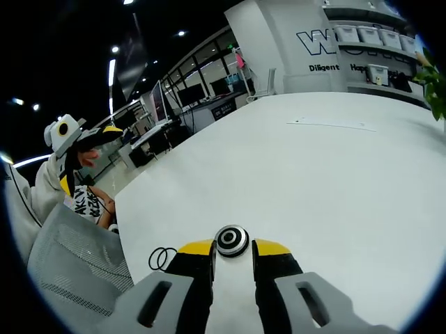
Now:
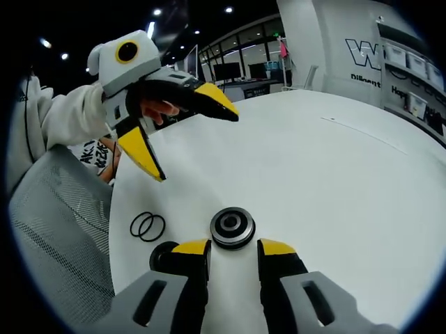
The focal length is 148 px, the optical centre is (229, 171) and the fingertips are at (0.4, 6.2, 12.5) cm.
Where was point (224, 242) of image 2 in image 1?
[225, 253]
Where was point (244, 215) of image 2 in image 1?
[238, 230]
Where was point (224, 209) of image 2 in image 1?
[223, 228]
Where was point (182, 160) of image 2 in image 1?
[170, 191]
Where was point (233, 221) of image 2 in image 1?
[230, 236]
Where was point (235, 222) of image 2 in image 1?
[232, 236]
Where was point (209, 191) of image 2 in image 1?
[202, 213]
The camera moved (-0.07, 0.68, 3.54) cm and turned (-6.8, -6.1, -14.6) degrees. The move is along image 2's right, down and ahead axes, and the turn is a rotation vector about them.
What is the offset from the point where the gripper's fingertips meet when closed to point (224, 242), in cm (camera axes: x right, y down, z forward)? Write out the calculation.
Same point in image 1: (225, 253)
Lens distortion: too large to triangulate
Estimated depth: about 12.1 cm
Right of the camera: about -0.4 cm
Down from the camera: about 6.4 cm
Offset = (right, down, depth) - fingertips = (-0.4, 6.4, 12.1) - (0.4, 6.2, 12.5) = (-0.8, 0.2, -0.4) cm
Between the fingers? yes
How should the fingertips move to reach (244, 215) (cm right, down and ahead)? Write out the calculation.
Same point in image 1: (238, 230)
Lens distortion: small
Corrected for the turn = (238, 230) rotated by (6.8, 6.1, 14.6) degrees = (241, 213)
Parallax in x = 241 - 244 = -3 px, too small to triangulate
Estimated depth: about 13.7 cm
Right of the camera = (x - centre x) * depth / focal length = (244 - 229) * 13.7 / 148 = 1.4 cm
Down from the camera = (y - centre y) * depth / focal length = (215 - 171) * 13.7 / 148 = 4.1 cm
Offset = (right, down, depth) - fingertips = (1.4, 4.1, 13.7) - (0.4, 6.2, 12.5) = (1.0, -2.1, 1.2) cm
Between the fingers? no
